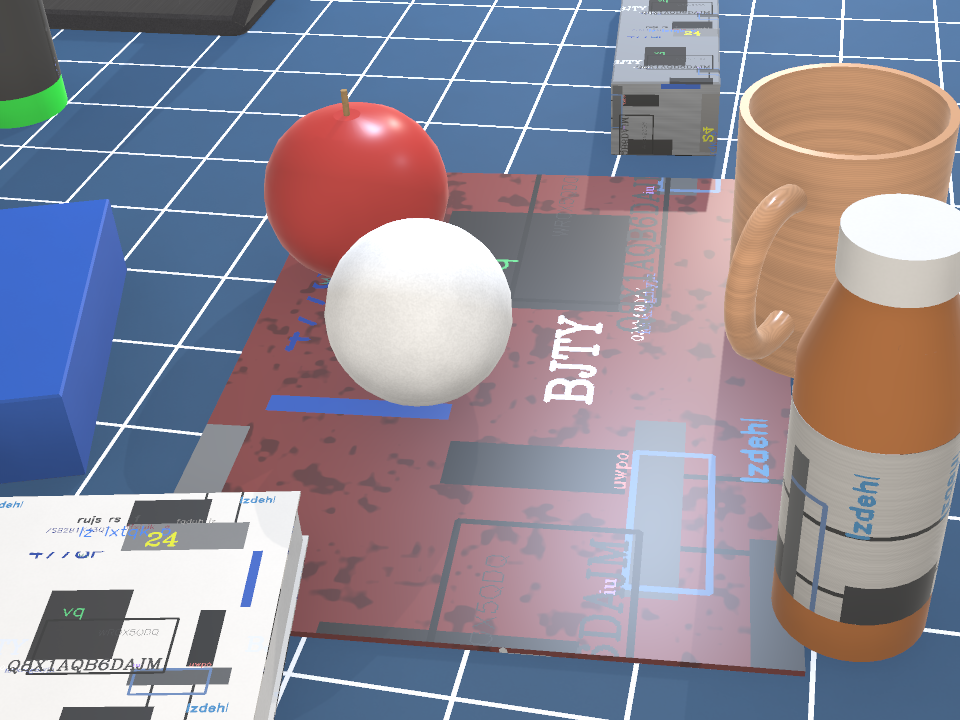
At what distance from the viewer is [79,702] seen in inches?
13.89

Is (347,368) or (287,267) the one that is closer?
(347,368)

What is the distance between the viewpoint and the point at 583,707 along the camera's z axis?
37.0 centimetres

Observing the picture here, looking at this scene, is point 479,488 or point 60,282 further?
point 60,282

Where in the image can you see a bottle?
[873, 435]

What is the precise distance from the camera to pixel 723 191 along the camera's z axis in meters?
0.584

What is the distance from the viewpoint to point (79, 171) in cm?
63.7

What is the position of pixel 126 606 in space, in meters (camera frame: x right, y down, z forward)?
(-0.099, 0.069, 0.379)

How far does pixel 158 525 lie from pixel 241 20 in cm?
41.7

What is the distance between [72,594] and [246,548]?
0.050m

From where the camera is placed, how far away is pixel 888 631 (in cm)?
36.7

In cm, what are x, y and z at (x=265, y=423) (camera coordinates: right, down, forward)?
(-7.5, 2.2, 47.3)

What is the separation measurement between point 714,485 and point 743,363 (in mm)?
67

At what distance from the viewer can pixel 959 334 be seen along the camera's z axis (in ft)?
1.053

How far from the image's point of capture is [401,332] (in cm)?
43.5

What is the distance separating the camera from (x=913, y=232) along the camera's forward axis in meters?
0.313

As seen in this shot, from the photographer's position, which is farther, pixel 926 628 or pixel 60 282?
pixel 60 282

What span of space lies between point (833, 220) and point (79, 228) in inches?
11.18
